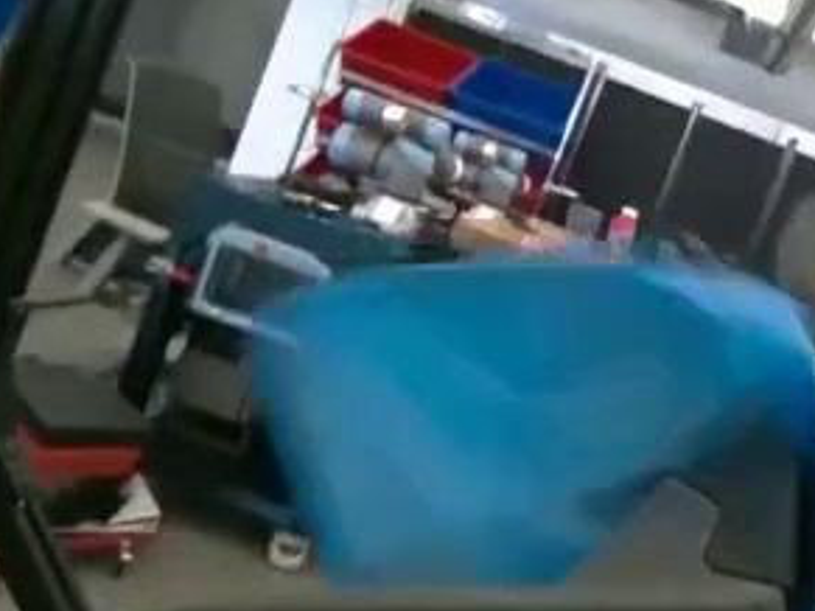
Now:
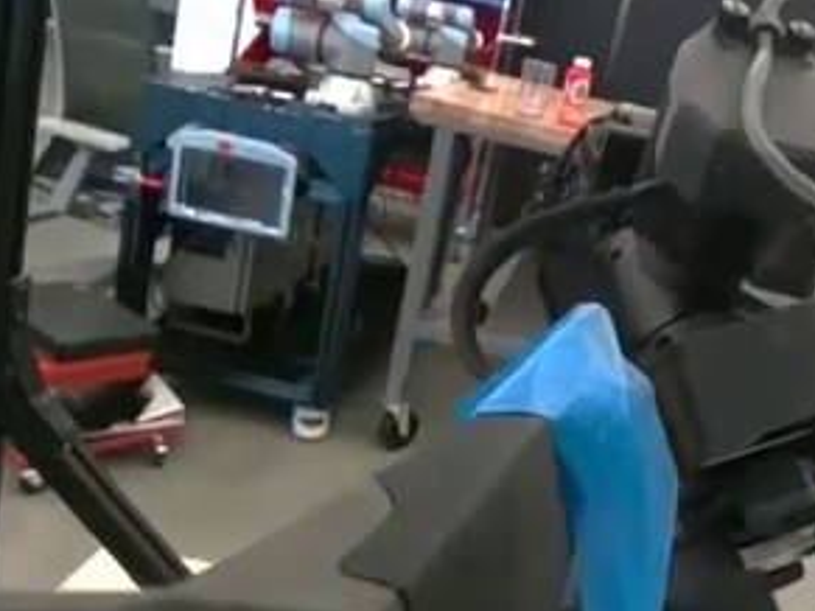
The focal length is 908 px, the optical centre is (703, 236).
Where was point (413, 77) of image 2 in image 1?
[457, 211]
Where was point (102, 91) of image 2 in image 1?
[155, 182]
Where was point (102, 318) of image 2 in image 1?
[99, 407]
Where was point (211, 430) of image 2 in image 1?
[184, 543]
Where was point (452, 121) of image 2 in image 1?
[492, 254]
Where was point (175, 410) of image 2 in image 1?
[150, 516]
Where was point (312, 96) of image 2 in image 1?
[358, 211]
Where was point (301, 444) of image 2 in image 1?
[274, 572]
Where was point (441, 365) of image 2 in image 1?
hidden
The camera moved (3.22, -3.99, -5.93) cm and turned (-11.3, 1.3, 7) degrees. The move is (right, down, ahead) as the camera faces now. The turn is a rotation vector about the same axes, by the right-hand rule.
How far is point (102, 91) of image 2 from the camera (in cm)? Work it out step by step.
Match in image 1: (155, 182)
Lens distortion: too large to triangulate
Estimated depth ≈ 267.3 cm
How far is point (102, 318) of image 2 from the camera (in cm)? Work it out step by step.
Match in image 1: (99, 407)
Lens distortion: too large to triangulate
Estimated depth ≈ 213.7 cm
